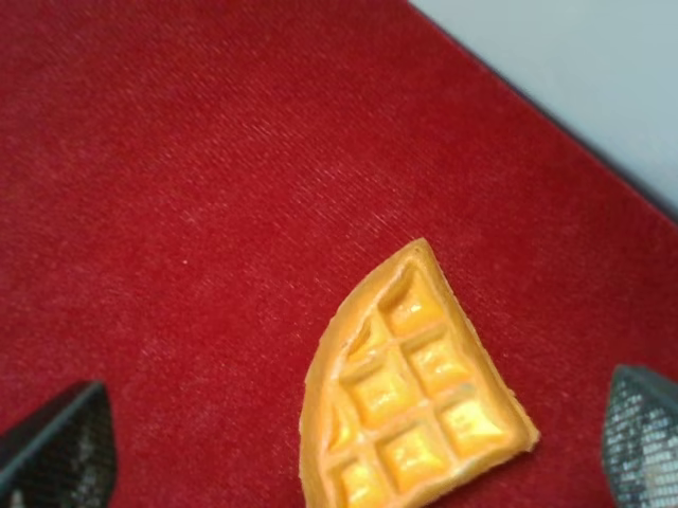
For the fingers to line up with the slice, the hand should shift 2 centimetres right.
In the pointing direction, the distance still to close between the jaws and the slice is 8 centimetres.
